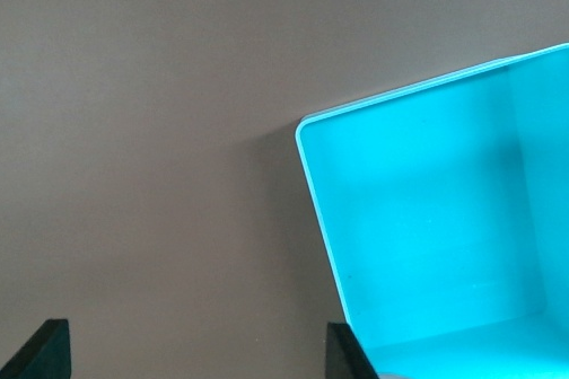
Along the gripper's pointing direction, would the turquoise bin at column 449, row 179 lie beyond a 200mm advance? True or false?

True.

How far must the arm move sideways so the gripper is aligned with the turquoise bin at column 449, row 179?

25.5cm right.

